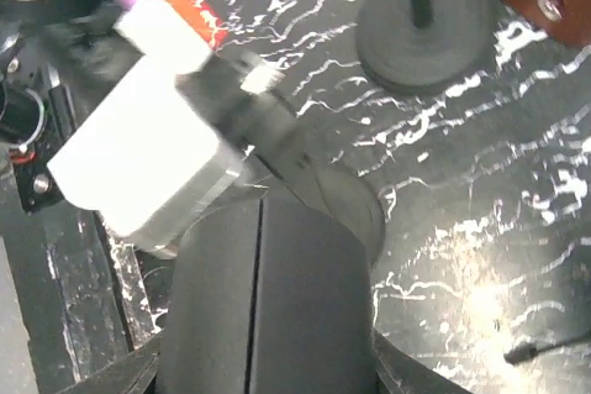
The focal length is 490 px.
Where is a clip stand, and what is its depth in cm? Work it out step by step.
Position in the image: (426, 29)
Endpoints: (358, 26), (494, 26)
Size in the image = 494 - 358 = 136 px
True size ~ 11.1 cm
Depth = focal length * true size / size in the image = 490 * 11.1 / 136 = 40.0 cm
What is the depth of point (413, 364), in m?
0.10
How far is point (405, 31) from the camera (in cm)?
40.5
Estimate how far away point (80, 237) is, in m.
0.52
